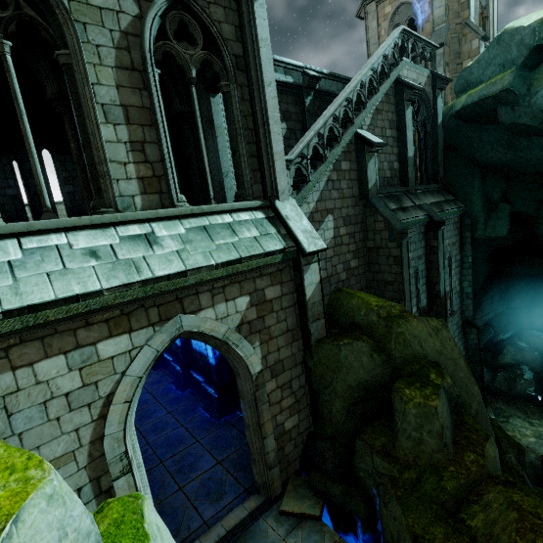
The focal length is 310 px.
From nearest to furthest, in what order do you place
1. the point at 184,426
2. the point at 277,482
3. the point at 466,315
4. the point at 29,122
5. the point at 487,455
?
the point at 487,455, the point at 277,482, the point at 184,426, the point at 29,122, the point at 466,315

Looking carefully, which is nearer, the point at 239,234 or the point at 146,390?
the point at 239,234

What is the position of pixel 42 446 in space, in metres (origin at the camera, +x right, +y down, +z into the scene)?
(-3.56, 2.74, 4.97)

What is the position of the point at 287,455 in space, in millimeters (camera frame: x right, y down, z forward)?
(430, 4958, 8337)

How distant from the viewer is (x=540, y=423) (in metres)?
18.7

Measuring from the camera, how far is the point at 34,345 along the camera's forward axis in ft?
16.0

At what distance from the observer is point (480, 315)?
2052cm

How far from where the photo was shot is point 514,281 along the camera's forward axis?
69.2 ft

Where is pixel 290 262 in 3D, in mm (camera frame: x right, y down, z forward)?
(486, -215, 8015)

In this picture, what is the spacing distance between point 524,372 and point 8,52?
29318 millimetres

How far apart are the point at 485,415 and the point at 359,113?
35.2 ft

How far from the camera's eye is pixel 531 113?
10678mm

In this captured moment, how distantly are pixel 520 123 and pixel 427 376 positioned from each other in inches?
415

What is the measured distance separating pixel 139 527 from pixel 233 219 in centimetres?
570

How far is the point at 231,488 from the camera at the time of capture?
8.40m

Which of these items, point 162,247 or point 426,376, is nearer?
point 162,247

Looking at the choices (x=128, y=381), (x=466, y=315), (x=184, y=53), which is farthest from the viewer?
(x=466, y=315)

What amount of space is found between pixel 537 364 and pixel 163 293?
86.7ft

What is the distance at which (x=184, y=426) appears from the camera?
1141 cm

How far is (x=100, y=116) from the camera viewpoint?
592cm

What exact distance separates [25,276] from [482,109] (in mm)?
15744

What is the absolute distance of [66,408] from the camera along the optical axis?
5.15m
